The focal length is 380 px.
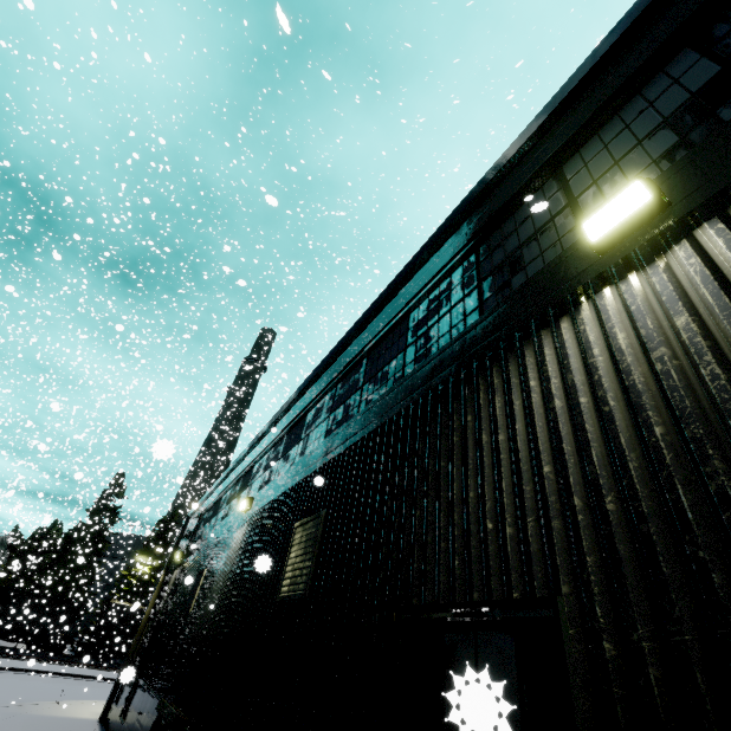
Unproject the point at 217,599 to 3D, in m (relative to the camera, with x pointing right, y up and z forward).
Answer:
(-3.11, -4.88, 7.95)

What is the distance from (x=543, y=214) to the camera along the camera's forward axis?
3869mm

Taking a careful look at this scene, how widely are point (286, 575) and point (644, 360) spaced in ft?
16.3

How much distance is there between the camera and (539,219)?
3.89 metres

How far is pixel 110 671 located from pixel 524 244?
4741 cm

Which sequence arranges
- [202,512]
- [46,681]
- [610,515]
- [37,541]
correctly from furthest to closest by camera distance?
[37,541]
[46,681]
[202,512]
[610,515]

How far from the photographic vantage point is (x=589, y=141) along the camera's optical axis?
3719 millimetres

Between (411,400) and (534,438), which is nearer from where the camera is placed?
(534,438)

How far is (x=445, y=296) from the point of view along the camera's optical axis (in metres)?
5.04

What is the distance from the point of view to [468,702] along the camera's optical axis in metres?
1.13

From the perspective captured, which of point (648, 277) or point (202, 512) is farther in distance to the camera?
point (202, 512)

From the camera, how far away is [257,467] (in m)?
10.9

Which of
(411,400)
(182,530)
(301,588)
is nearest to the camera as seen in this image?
(411,400)

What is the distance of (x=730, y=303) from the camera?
6.16 ft

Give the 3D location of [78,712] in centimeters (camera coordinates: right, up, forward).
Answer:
(-1170, -1415, 1553)

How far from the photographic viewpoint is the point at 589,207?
10.8 feet

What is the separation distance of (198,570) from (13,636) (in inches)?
1487

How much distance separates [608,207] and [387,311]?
398cm

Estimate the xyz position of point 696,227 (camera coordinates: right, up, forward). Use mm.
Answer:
(1924, 803, 2202)

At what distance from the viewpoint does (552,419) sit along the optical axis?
2504 mm

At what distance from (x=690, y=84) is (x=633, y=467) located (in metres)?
3.07

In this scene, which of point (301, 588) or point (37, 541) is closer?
point (301, 588)

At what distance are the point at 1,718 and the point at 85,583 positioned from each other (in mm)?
45998
